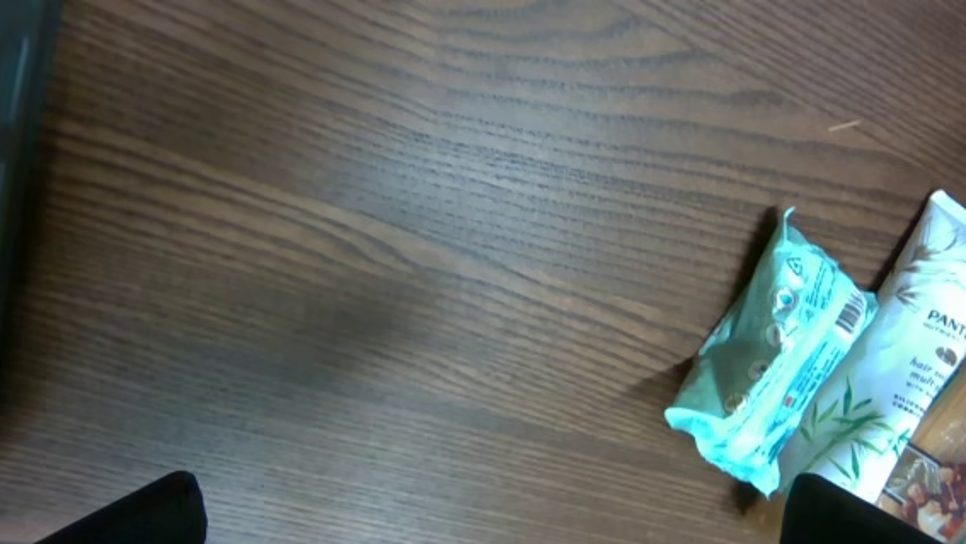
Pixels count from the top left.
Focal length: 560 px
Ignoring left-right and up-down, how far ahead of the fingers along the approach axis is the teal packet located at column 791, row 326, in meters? 0.159 meters
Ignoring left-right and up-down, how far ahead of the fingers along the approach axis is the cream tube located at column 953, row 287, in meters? 0.191 meters
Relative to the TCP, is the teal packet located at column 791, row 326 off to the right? Yes
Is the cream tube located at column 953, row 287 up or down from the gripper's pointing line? Down
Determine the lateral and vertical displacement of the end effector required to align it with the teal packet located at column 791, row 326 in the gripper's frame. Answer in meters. Right: 0.145 meters; down: 0.050 meters
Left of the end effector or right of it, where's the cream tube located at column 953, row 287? Right
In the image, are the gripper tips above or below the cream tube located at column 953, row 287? Below
